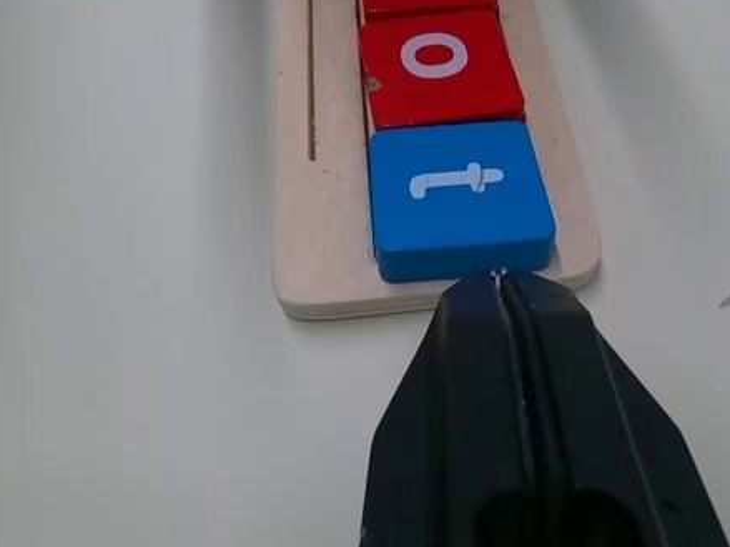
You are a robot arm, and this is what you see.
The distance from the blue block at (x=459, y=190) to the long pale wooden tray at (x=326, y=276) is 3.0 centimetres.
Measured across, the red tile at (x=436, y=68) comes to 3.1 centimetres.
